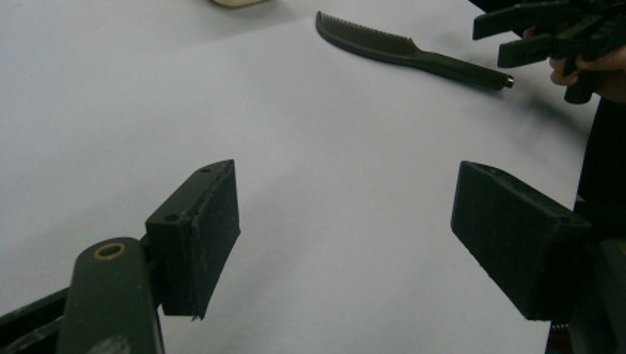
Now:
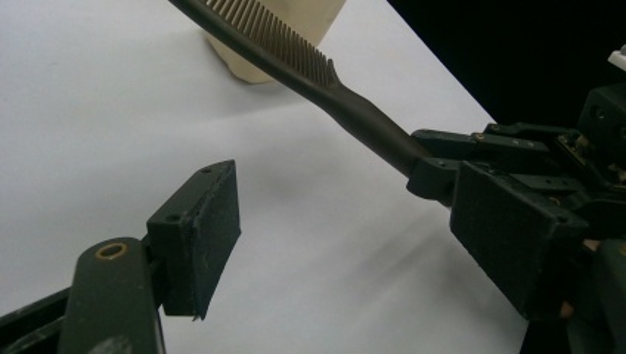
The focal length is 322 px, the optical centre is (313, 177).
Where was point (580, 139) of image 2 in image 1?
moved
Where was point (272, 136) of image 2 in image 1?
[266, 55]
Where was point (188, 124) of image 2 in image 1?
[174, 50]
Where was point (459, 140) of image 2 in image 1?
moved
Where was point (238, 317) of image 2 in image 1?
[262, 221]
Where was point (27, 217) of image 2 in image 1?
[22, 145]
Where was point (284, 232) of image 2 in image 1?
[296, 140]
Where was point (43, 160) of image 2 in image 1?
[27, 93]
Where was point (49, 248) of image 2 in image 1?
[51, 171]
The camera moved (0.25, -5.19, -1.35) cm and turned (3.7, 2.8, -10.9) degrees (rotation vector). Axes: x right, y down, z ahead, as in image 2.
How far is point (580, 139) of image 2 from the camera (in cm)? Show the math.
Match in image 1: it moved, so can't triangulate
Depth ≈ 19.4 cm
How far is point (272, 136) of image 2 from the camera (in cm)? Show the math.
Match in image 1: (266, 55)
Lens distortion: small
Without the rotation = (266, 55) rotated by (-3.7, -2.8, 10.9) degrees = (273, 69)
Shift in y = 69 - 136 = -67 px
Pixels from centre = 69 - 177 = -108 px
Depth = (focal length · move down - pixels from centre · move ahead) / shift = (322 · (-5.19) - (-108) · (-1.35)) / (-67) = (-1671.18 - 145.8) / (-67) = -1816.98 / (-67) = 27.1 cm
